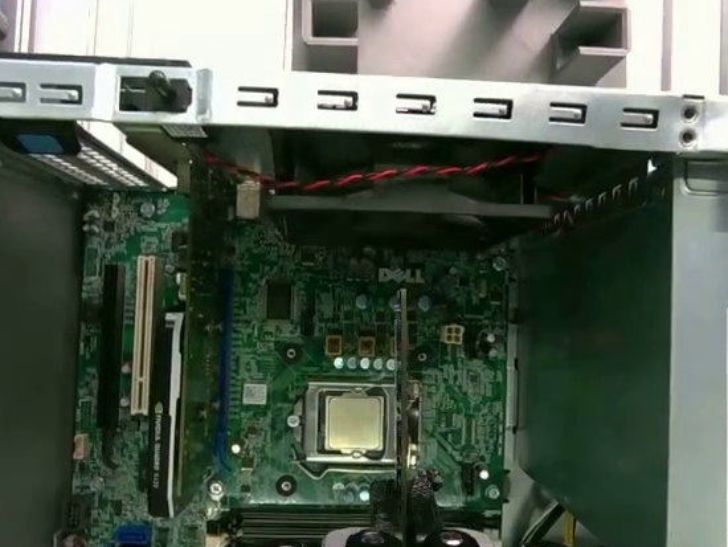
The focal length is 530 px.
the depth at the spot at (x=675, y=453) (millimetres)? ~161 mm.
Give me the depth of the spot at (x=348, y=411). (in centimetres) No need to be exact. ~29 cm.
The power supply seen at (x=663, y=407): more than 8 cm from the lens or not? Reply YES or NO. YES.
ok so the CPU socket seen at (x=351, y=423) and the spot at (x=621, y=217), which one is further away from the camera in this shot The CPU socket seen at (x=351, y=423).
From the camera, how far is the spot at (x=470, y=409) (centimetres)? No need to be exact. ~30 cm.
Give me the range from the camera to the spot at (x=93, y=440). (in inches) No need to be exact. ~11 in.
